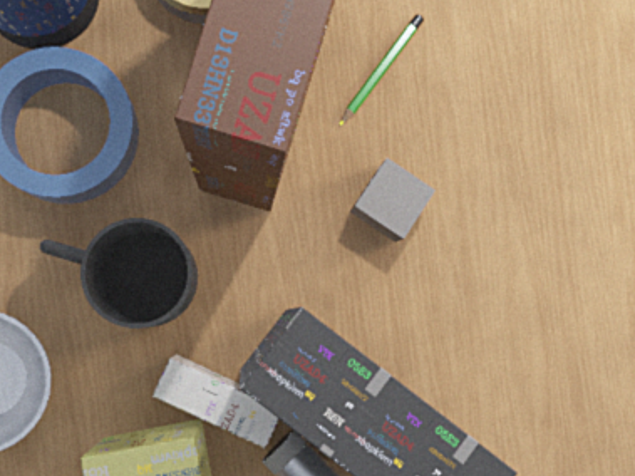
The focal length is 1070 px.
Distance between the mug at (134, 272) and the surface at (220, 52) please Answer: About 0.316 metres.
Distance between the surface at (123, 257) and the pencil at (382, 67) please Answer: About 0.243 metres.
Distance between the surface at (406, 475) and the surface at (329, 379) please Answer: About 0.067 metres.
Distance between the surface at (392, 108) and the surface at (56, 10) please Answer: About 0.259 metres.
